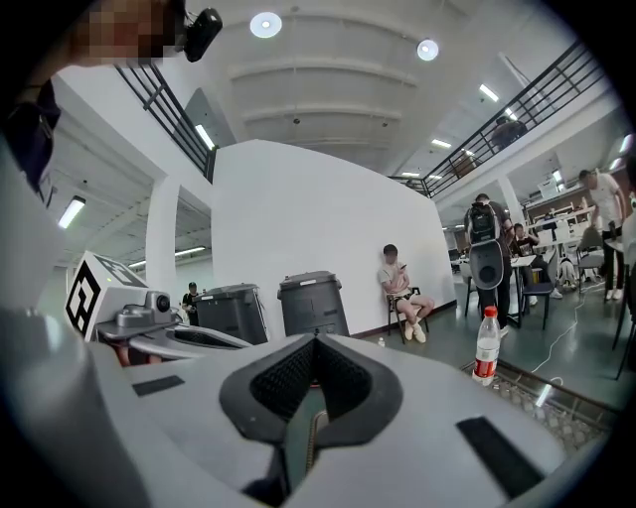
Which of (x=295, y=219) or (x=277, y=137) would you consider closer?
(x=295, y=219)

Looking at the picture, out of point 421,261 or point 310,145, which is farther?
point 310,145

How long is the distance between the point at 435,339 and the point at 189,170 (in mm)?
3843

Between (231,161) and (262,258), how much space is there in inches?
71.64

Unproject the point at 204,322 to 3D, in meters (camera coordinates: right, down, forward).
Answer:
(-1.006, 0.573, 1.090)

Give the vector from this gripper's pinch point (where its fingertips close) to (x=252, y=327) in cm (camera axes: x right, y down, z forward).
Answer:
(-58.4, 58.4, 113.9)

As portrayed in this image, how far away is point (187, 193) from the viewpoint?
1503 mm

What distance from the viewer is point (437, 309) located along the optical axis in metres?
2.175

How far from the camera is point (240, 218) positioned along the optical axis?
6.483 ft

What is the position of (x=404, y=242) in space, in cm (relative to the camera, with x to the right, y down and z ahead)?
(143.0, -26.4, 223.6)

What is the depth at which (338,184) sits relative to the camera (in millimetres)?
2184

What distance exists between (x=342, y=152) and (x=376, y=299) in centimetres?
634.8

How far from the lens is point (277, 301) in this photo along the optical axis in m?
1.900

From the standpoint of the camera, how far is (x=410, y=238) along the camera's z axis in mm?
2262

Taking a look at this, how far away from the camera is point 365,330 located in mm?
2005

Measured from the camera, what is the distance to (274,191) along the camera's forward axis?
2056 millimetres

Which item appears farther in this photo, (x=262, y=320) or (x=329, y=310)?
(x=262, y=320)

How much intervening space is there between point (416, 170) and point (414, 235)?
6868 millimetres

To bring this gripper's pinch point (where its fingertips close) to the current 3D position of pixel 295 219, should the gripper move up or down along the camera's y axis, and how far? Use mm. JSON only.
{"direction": "up", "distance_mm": 599}

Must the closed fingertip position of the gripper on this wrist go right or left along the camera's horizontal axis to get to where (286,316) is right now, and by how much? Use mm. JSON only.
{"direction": "left", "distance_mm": 267}

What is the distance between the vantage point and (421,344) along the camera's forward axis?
143.9cm

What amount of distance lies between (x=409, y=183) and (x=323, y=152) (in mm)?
3753

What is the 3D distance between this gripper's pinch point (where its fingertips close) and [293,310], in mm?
1229

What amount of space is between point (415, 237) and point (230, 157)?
3.491m

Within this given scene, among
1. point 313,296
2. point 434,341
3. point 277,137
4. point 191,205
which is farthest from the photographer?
point 277,137

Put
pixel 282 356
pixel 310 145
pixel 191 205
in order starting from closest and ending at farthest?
pixel 282 356
pixel 191 205
pixel 310 145

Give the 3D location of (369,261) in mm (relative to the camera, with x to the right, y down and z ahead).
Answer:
(758, 40, 2121)
